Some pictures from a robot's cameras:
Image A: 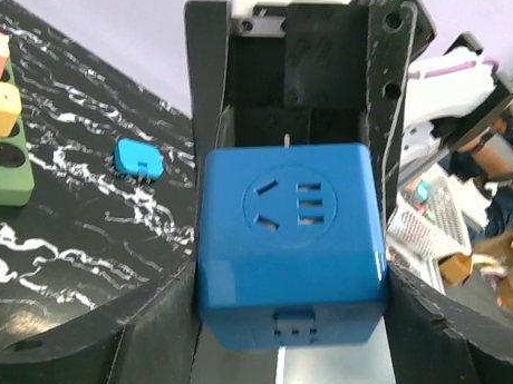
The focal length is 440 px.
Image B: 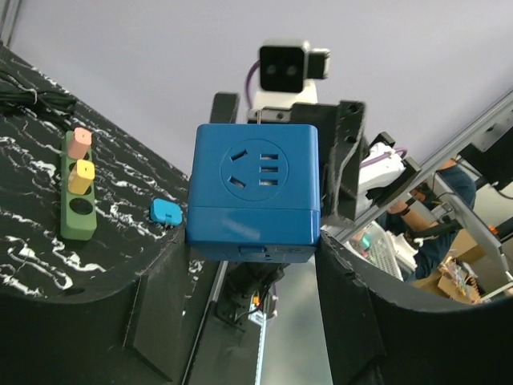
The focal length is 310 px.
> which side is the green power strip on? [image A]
left
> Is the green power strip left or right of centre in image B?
left
